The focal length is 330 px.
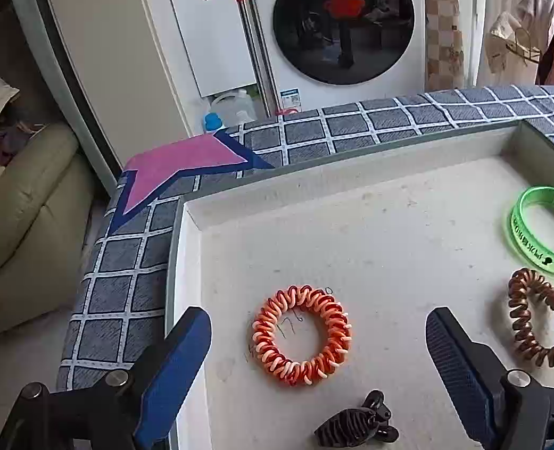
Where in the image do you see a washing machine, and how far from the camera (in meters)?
(341, 14), 0.915 meters

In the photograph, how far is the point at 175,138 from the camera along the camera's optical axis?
0.91 meters

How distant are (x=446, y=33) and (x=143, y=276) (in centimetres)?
133.4

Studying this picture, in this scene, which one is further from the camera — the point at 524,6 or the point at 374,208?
the point at 524,6

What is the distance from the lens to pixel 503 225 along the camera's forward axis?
0.612ft

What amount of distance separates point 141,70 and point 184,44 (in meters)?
0.32

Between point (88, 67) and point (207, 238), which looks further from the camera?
point (88, 67)

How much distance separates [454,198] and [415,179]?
0.114 feet

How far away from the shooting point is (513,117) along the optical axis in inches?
10.81

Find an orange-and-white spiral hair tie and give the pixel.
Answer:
(302,334)

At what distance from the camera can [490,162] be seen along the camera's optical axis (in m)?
0.23

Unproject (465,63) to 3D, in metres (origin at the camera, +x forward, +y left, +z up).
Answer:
(1.118, -0.793, 0.708)

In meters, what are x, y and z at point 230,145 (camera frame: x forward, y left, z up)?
(0.329, 0.049, 0.081)

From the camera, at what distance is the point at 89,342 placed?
0.20 m

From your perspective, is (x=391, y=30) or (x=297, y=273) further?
(x=391, y=30)

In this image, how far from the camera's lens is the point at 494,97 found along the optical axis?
30.5 centimetres

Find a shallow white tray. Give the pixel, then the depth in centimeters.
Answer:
(420, 147), 22.4 centimeters

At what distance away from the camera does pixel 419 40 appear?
990 mm

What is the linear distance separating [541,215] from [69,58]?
1016 mm

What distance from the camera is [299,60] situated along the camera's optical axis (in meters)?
1.04

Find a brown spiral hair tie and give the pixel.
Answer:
[544, 316]
